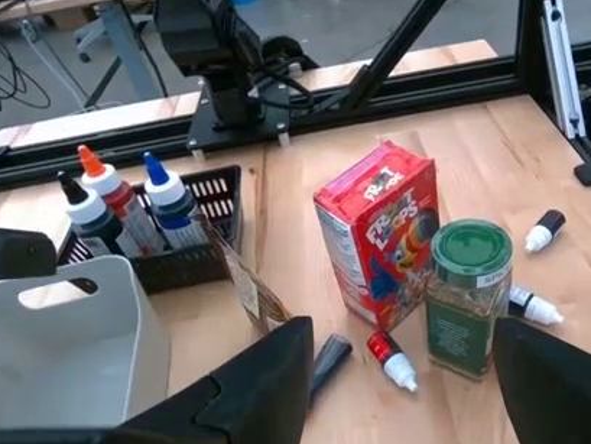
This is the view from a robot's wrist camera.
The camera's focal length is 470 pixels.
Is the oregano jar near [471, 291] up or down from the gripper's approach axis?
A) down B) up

A

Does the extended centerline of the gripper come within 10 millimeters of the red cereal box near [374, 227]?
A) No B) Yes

A

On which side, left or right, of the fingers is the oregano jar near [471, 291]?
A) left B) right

B

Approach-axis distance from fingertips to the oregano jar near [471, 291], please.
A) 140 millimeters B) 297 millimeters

A

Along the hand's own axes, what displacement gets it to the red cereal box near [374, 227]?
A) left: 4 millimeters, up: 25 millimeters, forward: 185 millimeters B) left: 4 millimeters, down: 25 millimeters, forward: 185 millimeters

B

